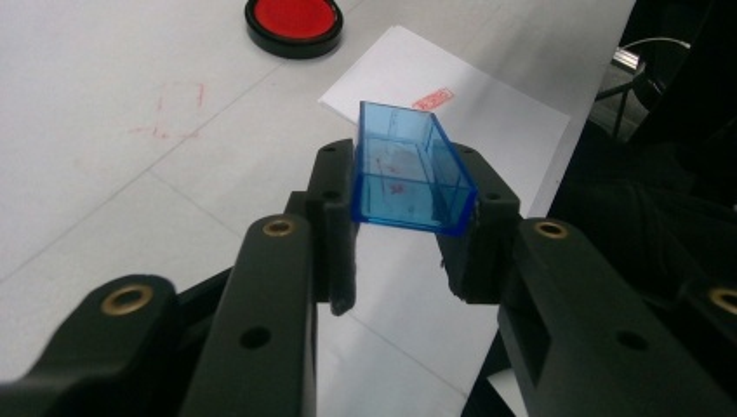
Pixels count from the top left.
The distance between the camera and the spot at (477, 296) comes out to nine centimetres.
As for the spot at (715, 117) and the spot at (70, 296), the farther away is the spot at (715, 117).
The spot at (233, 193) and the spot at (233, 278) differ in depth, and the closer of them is the spot at (233, 278).
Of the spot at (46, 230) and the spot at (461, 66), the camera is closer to the spot at (46, 230).
